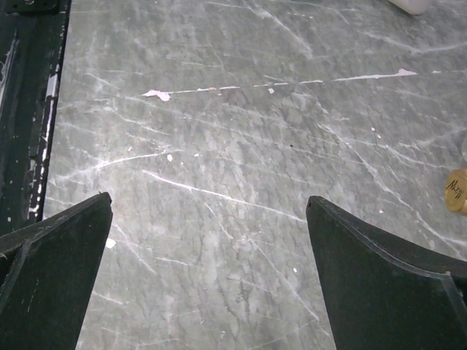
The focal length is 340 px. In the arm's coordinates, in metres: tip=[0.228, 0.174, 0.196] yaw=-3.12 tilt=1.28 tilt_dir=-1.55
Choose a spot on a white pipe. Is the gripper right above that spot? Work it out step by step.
White pipe: pixel (410, 1)
Spot straight below the gripper: (219, 259)
Error right in the image ≈ 0.241 m
Error up in the image ≈ 0.308 m
Image right, in the arm's axes = (cos(yaw), sin(yaw)) = (cos(-3.12), sin(-3.12)) = (-1.000, -0.022)
Image up, in the arm's axes = (-sin(yaw), cos(yaw)) = (0.022, -1.000)
Move = error right · image right + error up · image up = 0.241 · (-1.000, -0.022) + 0.308 · (0.022, -1.000) = (-0.234, -0.313) m
Target = tip + move = (0.228, 0.174) + (-0.234, -0.313) = (-0.006, -0.139) m
Distance to move = √((-0.234)² + (-0.313)²) = 0.391 m
Lined up (within 0.02 m)? 0.391 ≥ 0.02, so no
